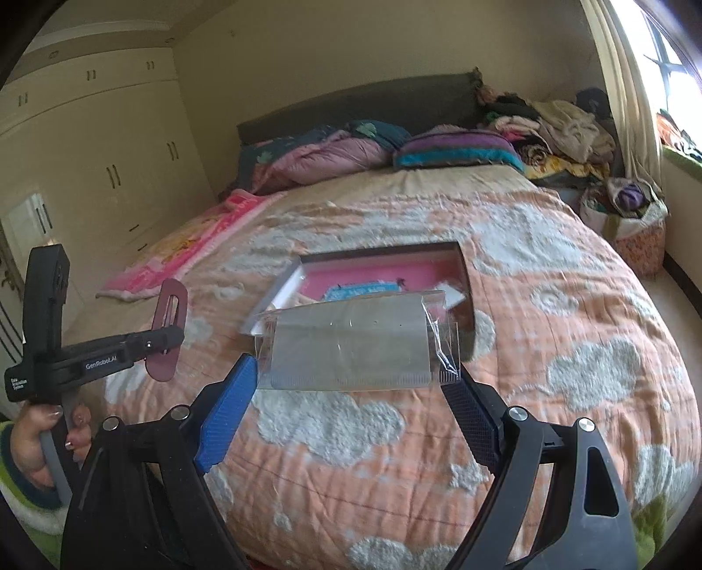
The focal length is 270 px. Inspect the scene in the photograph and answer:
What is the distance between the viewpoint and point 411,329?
9.5 cm

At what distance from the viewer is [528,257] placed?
399mm

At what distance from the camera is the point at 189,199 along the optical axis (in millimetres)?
2439

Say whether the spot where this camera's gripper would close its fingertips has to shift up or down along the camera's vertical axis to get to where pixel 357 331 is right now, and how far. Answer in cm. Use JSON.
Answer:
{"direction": "up", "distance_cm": 2.0}

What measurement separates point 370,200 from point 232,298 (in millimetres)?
522

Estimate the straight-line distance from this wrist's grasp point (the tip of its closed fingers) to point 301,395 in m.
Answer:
0.19

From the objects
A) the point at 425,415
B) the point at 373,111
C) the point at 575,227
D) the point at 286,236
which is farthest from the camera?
the point at 373,111

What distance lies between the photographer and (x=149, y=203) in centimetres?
196.7

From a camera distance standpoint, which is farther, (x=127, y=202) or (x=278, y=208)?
(x=127, y=202)

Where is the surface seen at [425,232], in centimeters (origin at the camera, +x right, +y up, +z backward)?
(16.6, 11.9, -56.3)

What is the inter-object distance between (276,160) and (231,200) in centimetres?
32.9

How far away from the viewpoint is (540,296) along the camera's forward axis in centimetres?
31.1

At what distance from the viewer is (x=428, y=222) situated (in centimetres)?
61.3

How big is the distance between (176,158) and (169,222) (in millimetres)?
726

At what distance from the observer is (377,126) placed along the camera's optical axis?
4.108ft

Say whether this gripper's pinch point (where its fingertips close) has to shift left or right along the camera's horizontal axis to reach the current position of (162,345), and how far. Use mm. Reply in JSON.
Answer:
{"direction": "left", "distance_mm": 164}

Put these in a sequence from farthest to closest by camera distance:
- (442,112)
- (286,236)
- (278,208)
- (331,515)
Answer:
(442,112) → (278,208) → (286,236) → (331,515)

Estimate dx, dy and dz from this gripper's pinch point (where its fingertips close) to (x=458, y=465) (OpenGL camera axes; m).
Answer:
(0.094, -0.119, -0.053)

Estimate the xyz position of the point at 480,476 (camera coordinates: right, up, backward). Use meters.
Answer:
(0.112, -0.161, -0.167)

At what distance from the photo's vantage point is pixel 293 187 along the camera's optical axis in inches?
57.15

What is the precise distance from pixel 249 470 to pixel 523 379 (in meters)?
0.30

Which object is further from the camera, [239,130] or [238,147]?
[238,147]

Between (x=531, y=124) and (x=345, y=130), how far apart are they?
1.15 m

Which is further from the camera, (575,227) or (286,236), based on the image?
(286,236)

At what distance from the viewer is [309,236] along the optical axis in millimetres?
683

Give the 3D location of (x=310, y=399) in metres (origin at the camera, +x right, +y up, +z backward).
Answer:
(-0.044, -0.127, -0.285)

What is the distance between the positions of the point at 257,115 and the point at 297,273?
244.4 centimetres
